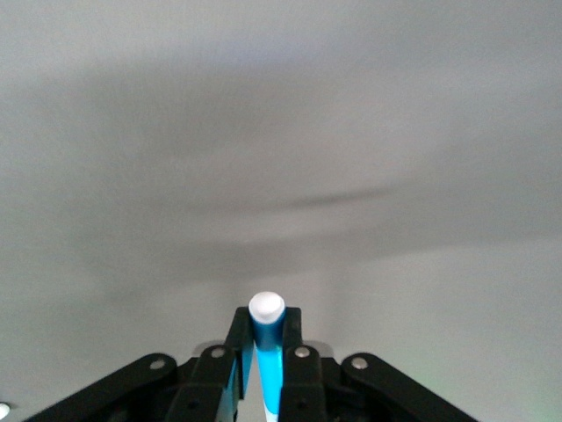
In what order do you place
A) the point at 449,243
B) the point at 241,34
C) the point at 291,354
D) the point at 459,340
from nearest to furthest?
the point at 291,354 → the point at 241,34 → the point at 449,243 → the point at 459,340

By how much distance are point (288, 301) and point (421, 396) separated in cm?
15.5

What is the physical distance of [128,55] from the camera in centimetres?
14.5

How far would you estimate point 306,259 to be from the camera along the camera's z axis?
21.8cm

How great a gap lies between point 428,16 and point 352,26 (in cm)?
3.0

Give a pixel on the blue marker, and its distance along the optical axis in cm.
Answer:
(268, 356), 15.3 cm

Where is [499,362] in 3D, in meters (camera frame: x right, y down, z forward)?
(0.185, 0.129, 0.288)

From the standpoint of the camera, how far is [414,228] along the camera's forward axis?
0.659 feet

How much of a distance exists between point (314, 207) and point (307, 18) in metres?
0.095

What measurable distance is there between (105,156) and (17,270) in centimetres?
12.4

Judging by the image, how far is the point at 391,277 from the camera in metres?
0.226

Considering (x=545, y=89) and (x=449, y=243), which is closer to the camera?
(x=545, y=89)

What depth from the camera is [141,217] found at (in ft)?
0.654

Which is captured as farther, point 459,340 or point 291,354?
point 459,340

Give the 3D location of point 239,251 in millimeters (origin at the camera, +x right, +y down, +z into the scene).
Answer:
(-28, 25, 214)

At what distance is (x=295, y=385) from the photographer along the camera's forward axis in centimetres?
9.3

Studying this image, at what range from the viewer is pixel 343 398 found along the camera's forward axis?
4.18 inches

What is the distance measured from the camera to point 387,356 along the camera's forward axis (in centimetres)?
28.5
